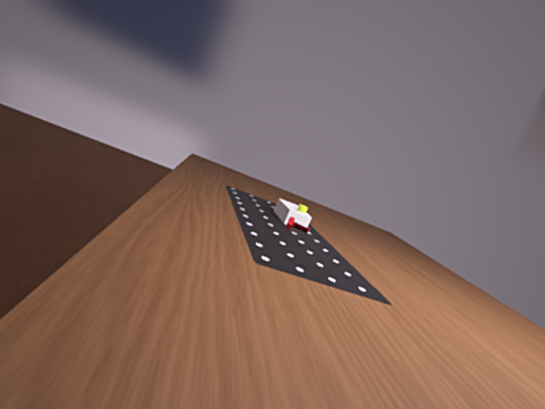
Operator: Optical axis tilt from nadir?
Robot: 81 degrees.
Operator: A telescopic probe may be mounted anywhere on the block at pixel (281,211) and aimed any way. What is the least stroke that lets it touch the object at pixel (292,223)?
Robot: 2.0 centimetres.
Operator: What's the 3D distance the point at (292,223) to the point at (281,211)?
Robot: 9.3 centimetres.
